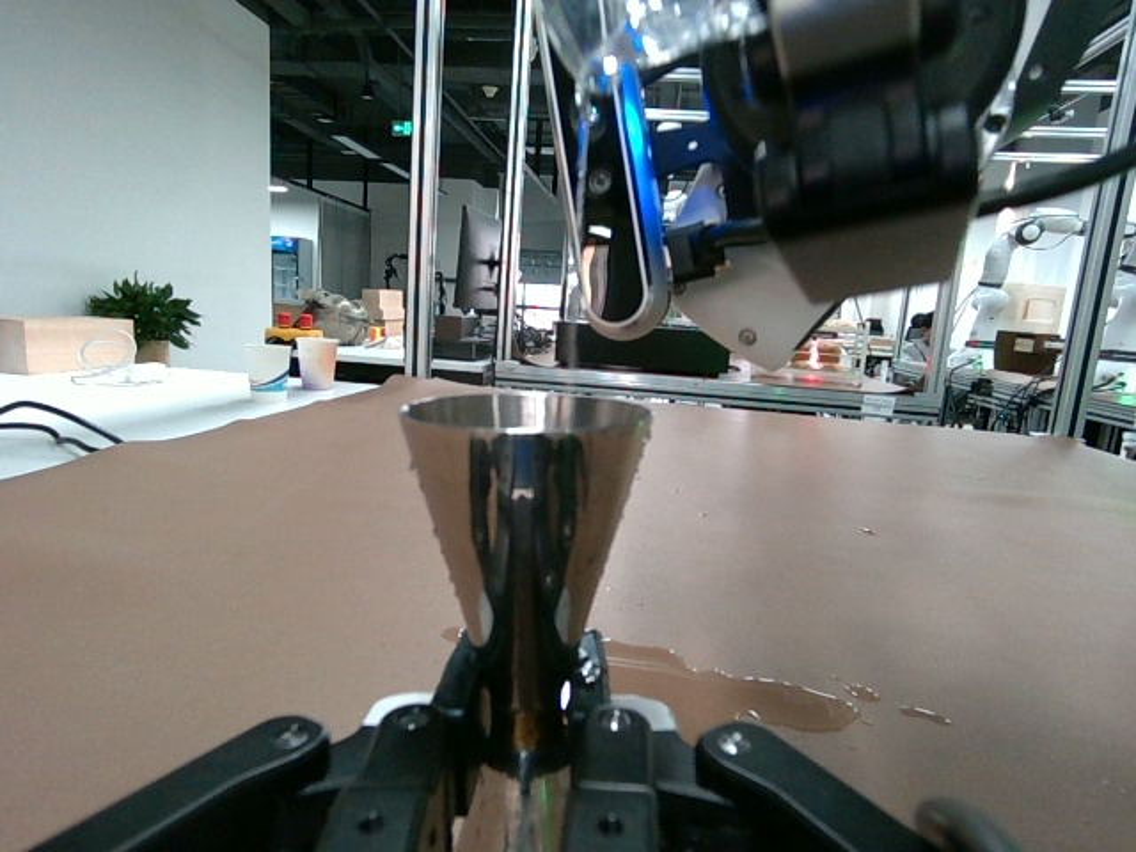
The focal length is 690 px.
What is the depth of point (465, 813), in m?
0.132
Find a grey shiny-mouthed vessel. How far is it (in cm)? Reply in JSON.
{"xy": [526, 474], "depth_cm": 10.0}
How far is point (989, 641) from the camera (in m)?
0.368
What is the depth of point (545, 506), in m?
0.103
